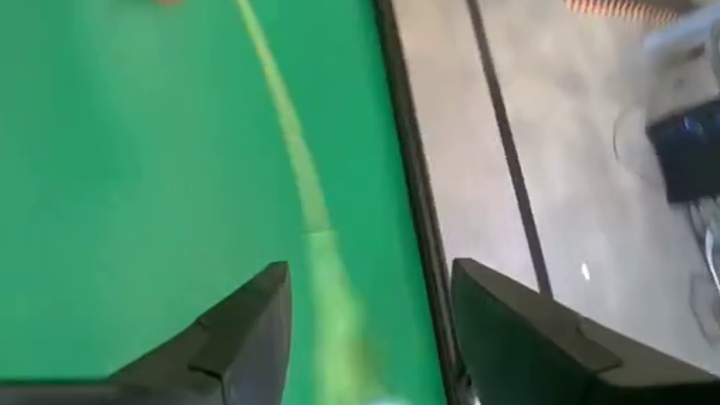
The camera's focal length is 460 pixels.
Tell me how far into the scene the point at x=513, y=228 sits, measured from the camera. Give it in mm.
1867
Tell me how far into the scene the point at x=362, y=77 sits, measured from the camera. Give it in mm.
545
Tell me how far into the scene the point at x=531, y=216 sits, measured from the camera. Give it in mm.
1937
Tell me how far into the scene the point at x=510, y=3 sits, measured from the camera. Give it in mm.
2230
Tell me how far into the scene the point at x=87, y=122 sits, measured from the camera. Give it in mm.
375
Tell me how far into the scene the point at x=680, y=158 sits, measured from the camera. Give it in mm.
2479
